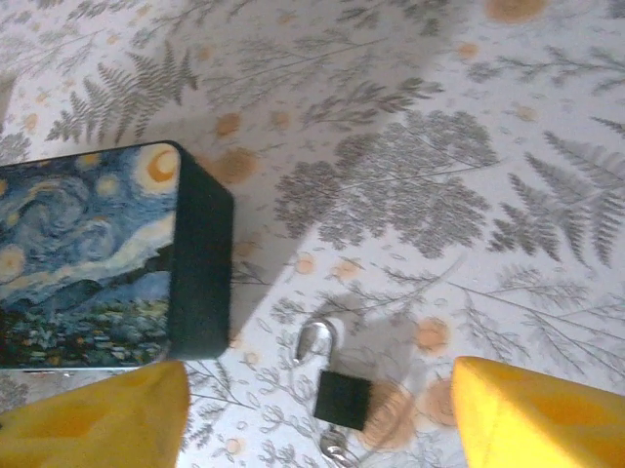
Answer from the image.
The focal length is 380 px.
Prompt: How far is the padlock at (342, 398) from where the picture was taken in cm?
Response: 22.4 cm.

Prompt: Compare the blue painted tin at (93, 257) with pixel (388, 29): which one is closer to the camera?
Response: The blue painted tin at (93, 257).

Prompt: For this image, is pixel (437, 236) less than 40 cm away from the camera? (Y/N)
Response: Y.

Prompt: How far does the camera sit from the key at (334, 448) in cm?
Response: 22.7 cm.

